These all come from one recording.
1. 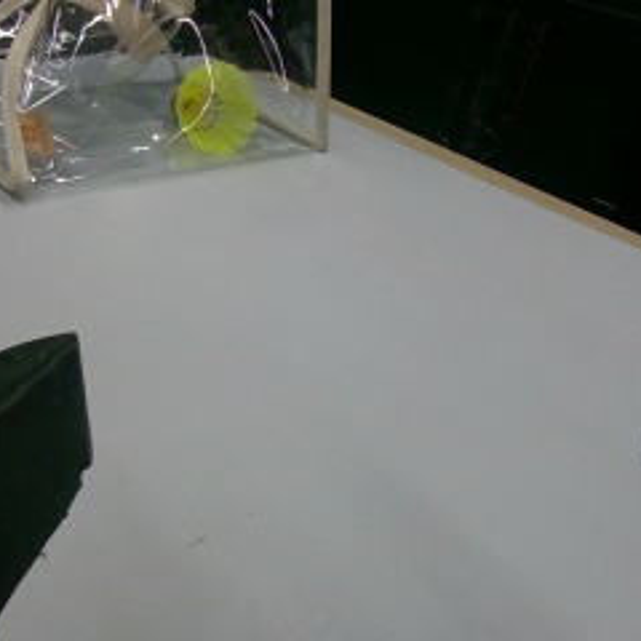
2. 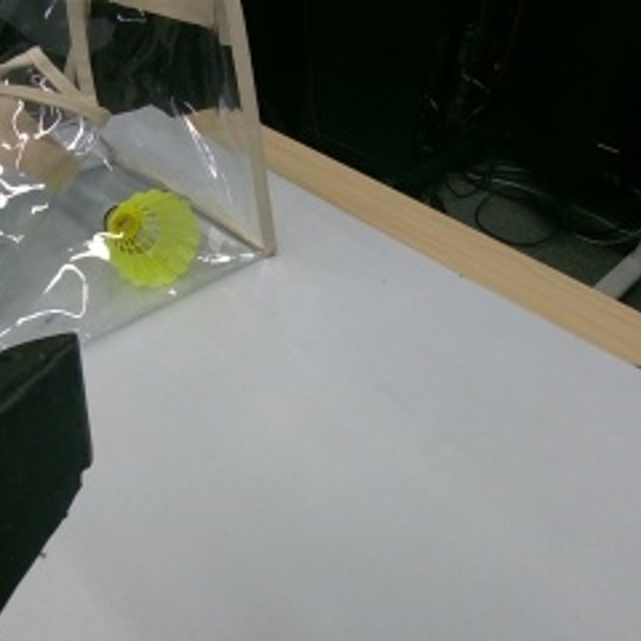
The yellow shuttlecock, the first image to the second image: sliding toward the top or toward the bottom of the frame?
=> Toward the bottom.
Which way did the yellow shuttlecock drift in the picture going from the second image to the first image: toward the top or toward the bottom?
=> Toward the top.
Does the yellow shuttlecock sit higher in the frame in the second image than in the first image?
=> No.
